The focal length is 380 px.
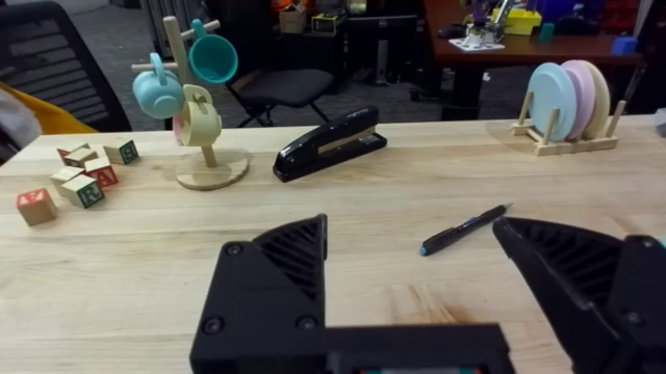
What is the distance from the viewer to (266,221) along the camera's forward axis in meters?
0.440

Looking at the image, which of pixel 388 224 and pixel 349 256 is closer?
pixel 349 256

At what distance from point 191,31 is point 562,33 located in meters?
1.716

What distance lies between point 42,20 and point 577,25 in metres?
1.915

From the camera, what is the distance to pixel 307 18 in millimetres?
2592

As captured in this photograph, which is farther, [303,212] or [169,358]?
[303,212]

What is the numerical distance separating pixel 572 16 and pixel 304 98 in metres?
1.190

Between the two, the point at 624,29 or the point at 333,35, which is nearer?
the point at 624,29

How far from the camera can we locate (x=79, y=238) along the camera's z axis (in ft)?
1.396

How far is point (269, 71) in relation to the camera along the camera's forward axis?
2.062m

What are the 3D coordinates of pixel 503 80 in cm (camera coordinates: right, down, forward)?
(140.1, -89.5, 307.1)

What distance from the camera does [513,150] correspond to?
550 millimetres

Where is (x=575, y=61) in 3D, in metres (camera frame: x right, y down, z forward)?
(0.348, -0.183, 0.537)

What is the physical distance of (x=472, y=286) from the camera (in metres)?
0.360

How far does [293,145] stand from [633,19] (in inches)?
75.08

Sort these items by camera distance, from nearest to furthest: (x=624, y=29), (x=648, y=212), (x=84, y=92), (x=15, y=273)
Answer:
(x=15, y=273)
(x=648, y=212)
(x=84, y=92)
(x=624, y=29)

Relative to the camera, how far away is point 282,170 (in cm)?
50.7

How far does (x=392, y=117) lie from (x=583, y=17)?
120.6 cm

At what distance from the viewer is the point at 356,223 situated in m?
0.432

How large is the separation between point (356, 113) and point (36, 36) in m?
0.986

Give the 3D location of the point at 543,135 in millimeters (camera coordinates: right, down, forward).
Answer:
(321, -83, 571)

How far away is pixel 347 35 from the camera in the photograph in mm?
2830

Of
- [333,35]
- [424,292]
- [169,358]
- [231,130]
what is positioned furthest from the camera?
[333,35]
